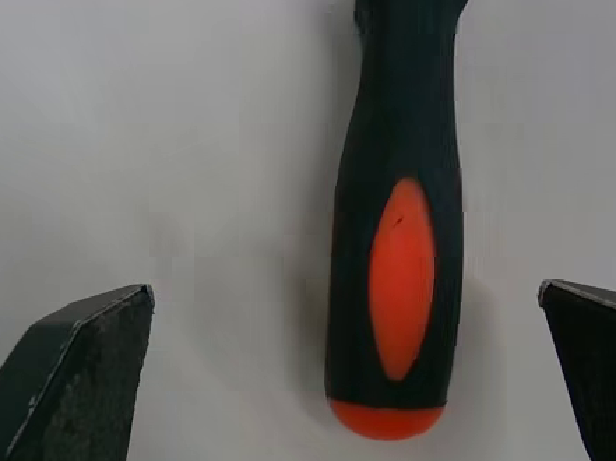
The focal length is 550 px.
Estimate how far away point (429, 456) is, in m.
0.118
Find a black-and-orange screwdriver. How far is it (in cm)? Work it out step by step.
Pixel: (397, 210)
Endpoints: (335, 188), (459, 194)
Size in the image = sqrt((459 - 335)^2 + (194 - 188)^2) = 124 px
Actual size ≈ 2.4 cm
Depth = focal length * actual size / size in the image = 550 * 2.4 / 124 = 10.6 cm
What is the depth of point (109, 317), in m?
0.079
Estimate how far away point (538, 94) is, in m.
0.116
